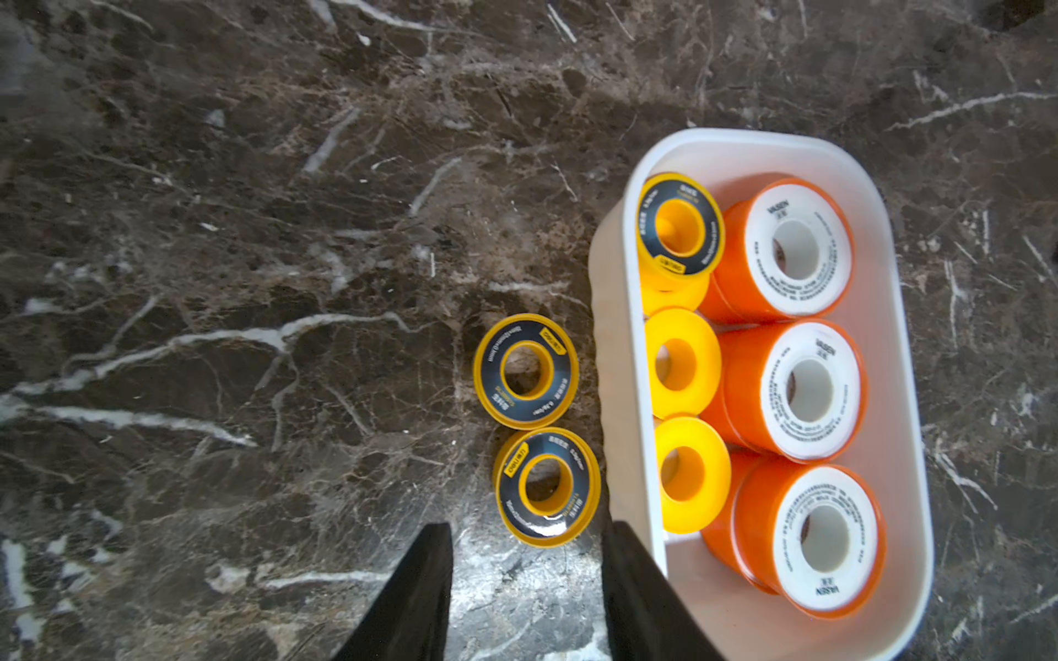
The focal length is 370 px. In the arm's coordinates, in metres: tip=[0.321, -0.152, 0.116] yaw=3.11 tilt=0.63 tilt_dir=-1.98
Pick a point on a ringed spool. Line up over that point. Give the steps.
Ringed spool: at (648, 229)
Going straight down, the gripper lands at: (472, 452)
Offset right in the image ~ 0.082 m
Offset up in the image ~ 0.108 m
Image right, in the arm's axes = (cos(yaw), sin(yaw)) = (cos(3.11), sin(3.11)) = (-1.000, 0.032)
Image up, in the arm's axes = (-sin(yaw), cos(yaw)) = (-0.032, -1.000)
Move = offset right * image right + offset up * image up = 0.082 * (-1.000, 0.032) + 0.108 * (-0.032, -1.000) = (-0.085, -0.105) m
Goal = tip + move = (0.321, -0.152) + (-0.085, -0.105) = (0.236, -0.257) m
Length of the move = sqrt((-0.085)**2 + (-0.105)**2) = 0.135 m
Already lined up (within 0.02 m)? 0.135 >= 0.02, so no
